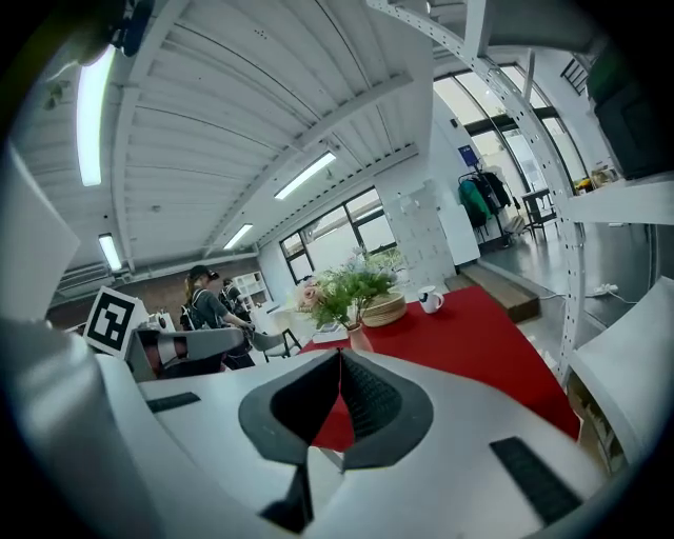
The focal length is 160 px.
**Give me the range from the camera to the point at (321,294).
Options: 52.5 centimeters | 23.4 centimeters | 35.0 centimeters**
35.0 centimeters

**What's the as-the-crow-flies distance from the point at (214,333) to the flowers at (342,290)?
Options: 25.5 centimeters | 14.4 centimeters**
25.5 centimeters

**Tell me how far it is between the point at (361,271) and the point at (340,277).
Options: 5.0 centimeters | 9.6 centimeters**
5.0 centimeters

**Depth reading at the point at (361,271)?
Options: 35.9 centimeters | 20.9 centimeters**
35.9 centimeters

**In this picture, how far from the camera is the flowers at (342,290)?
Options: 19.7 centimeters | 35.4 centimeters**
35.4 centimeters

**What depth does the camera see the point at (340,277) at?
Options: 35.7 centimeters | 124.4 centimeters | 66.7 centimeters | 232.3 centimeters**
35.7 centimeters

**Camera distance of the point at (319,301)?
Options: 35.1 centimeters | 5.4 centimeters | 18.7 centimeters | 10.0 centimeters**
35.1 centimeters

